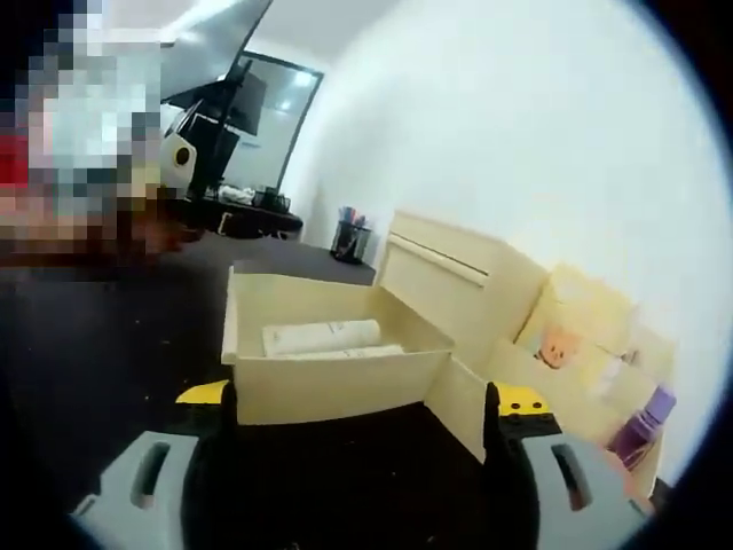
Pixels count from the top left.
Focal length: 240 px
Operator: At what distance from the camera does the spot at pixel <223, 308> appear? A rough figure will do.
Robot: 0.23 meters
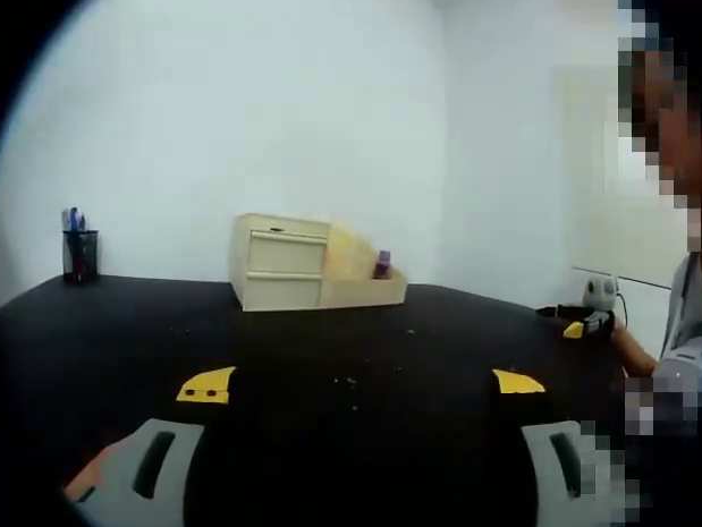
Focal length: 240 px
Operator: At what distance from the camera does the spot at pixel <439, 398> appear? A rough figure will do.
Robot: 0.17 meters
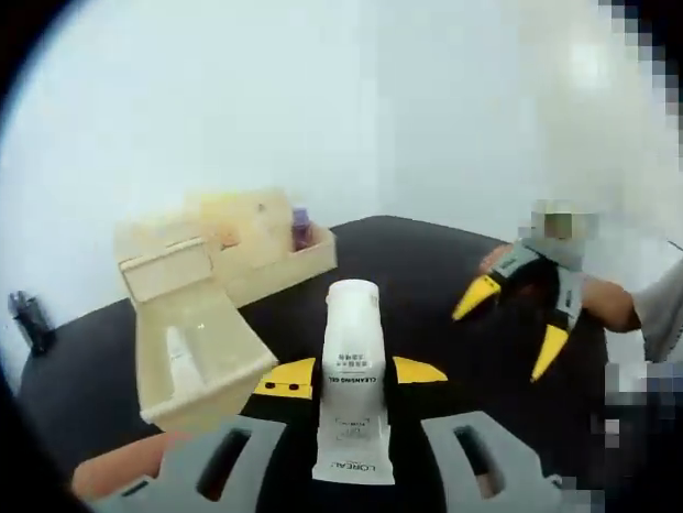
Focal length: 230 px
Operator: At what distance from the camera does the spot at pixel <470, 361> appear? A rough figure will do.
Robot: 0.20 meters
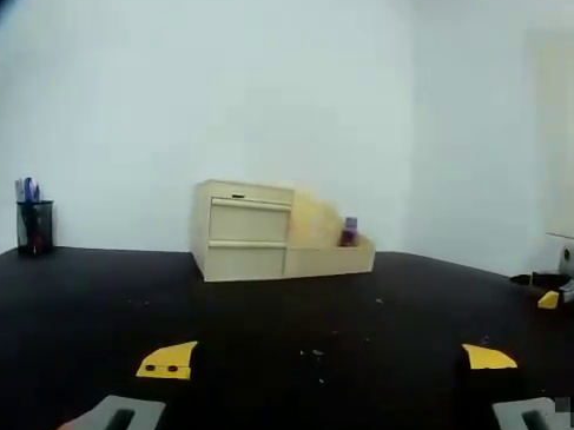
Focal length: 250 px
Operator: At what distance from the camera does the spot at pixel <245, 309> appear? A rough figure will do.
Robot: 0.27 meters
